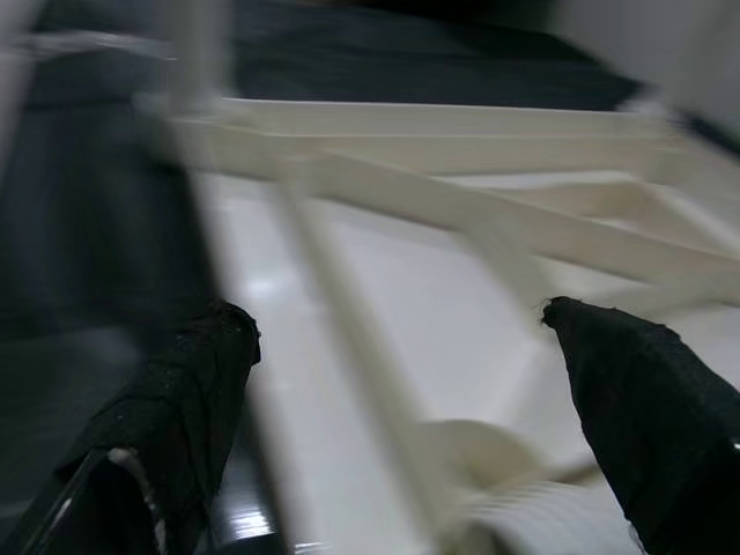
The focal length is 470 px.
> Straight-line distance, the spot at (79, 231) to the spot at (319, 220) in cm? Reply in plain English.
Approximately 13.7 centimeters.
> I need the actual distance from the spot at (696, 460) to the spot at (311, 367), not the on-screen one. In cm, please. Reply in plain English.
Best guess: 17.9 centimeters.
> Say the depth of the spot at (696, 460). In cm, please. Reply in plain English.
The spot at (696, 460) sits about 6.3 centimeters away.
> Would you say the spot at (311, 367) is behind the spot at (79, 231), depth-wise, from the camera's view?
nope
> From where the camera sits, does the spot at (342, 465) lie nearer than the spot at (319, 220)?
yep
